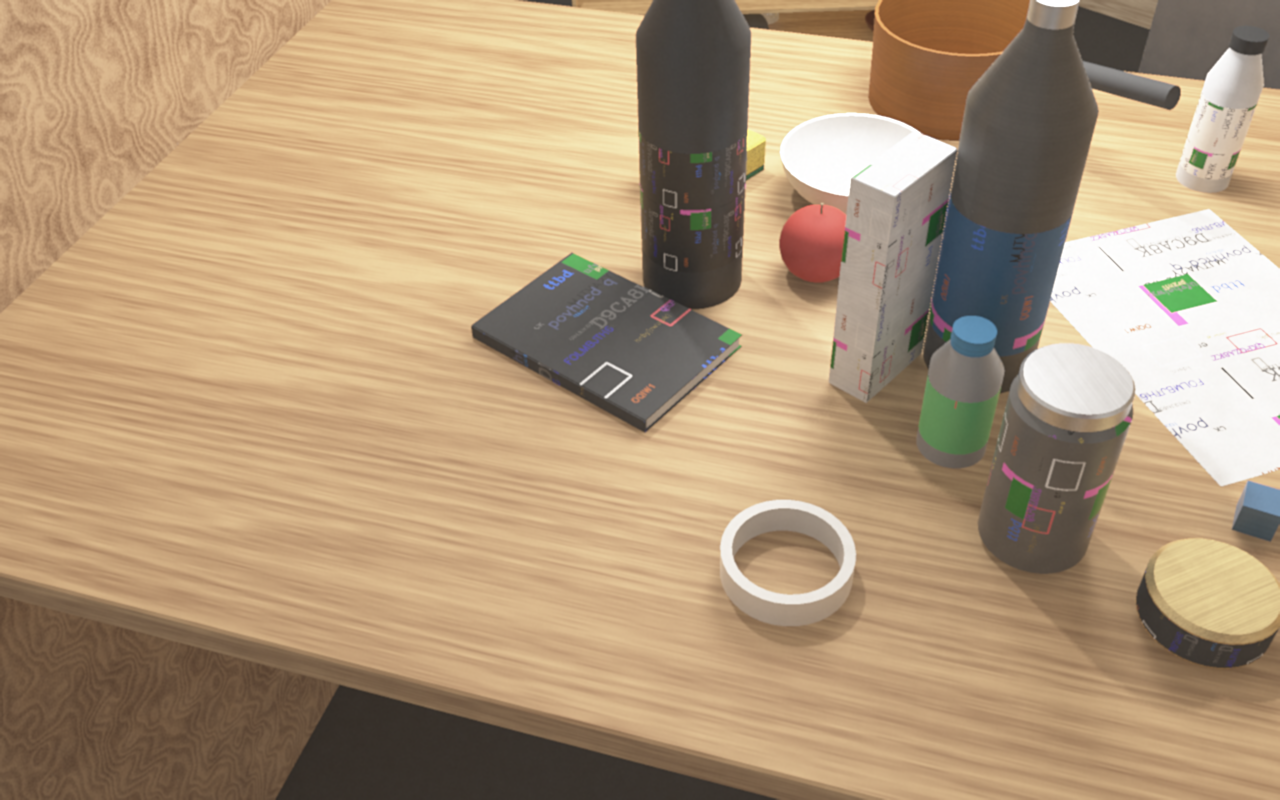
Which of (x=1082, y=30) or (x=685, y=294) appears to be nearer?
(x=685, y=294)

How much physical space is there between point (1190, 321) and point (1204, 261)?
91 millimetres

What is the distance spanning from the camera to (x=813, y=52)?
1.391 m

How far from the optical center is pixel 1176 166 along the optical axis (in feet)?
3.958

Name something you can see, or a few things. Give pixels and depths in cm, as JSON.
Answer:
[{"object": "box", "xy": [889, 263], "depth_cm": 88.5}]

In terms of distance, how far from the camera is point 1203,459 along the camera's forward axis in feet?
3.023

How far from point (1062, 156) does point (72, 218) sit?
871 millimetres

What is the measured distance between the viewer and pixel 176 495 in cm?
92.1

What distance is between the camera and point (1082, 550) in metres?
0.837

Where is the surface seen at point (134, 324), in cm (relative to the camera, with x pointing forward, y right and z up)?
(106.9, -43.7, 6.5)

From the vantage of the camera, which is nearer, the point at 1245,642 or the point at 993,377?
the point at 1245,642

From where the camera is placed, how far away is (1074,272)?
108.9 centimetres

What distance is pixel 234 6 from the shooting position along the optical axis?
132.9cm

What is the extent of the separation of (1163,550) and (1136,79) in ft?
1.591

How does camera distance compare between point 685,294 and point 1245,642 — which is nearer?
point 1245,642

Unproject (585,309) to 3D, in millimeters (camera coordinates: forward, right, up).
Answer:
(1047, -46, 77)

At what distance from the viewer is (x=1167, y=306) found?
105.2 centimetres

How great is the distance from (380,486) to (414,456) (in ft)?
0.122
